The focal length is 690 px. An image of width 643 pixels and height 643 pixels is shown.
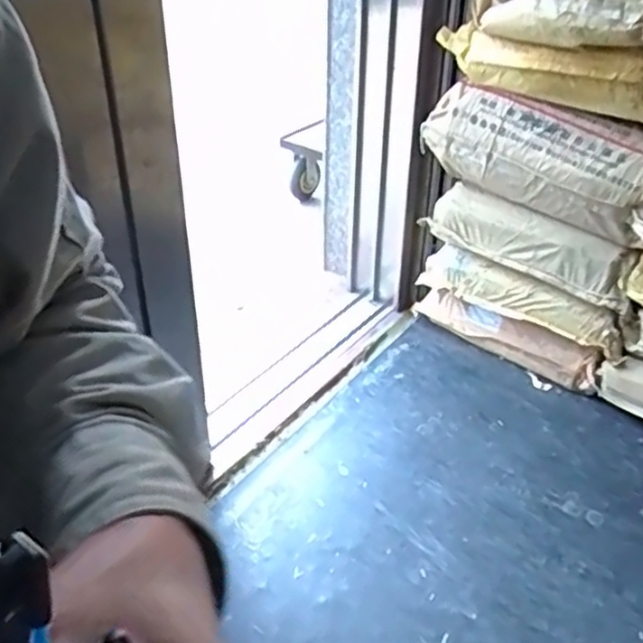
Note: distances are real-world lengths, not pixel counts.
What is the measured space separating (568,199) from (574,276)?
16.0 cm

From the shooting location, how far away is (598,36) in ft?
3.372

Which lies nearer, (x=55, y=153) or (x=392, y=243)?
(x=55, y=153)

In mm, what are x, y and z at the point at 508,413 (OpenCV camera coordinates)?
(373, 181, 1369)

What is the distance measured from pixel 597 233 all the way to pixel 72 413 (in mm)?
1144

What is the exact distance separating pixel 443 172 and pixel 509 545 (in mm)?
699

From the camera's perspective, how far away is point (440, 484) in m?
1.216

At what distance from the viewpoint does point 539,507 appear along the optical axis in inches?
46.64

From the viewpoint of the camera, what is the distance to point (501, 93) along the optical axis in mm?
1197

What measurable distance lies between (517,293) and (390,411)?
1.125ft

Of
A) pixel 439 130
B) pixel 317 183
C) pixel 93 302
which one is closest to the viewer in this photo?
pixel 93 302

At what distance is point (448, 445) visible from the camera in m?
1.292

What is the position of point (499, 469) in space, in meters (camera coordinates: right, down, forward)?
(0.321, 0.263, 1.242)

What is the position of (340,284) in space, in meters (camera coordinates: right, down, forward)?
(0.050, -0.094, 1.712)

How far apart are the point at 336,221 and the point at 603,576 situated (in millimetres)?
920

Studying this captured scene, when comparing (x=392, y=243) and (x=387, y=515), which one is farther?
(x=392, y=243)

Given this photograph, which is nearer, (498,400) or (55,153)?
(55,153)

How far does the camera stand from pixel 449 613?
1.028m

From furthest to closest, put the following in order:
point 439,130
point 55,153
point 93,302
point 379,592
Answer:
point 439,130
point 379,592
point 93,302
point 55,153

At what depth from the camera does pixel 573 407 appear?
1.373m

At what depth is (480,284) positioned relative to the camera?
54.68 inches

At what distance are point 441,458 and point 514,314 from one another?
1.090ft

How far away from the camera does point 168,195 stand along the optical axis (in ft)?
3.000
